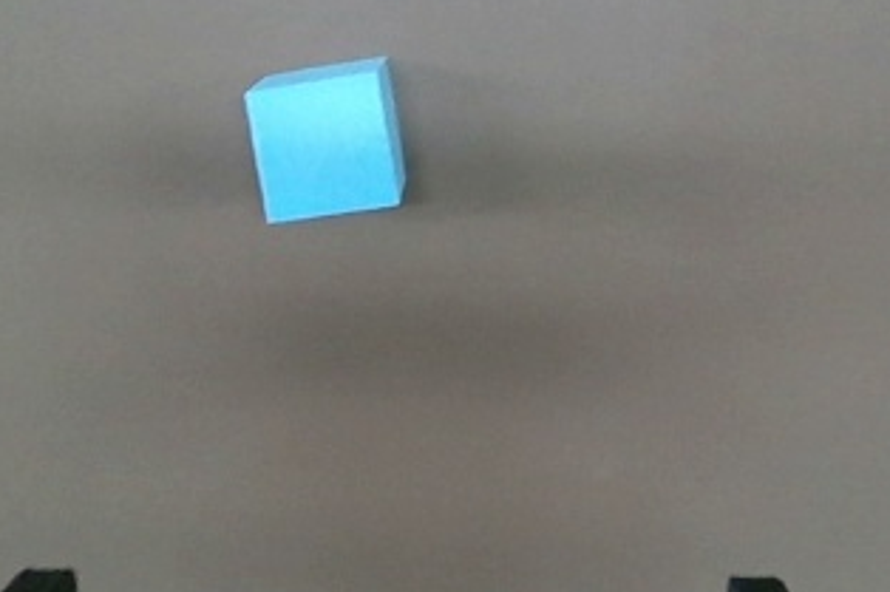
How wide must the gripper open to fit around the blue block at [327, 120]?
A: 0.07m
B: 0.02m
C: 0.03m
A
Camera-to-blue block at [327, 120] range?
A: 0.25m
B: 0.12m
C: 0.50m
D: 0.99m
C
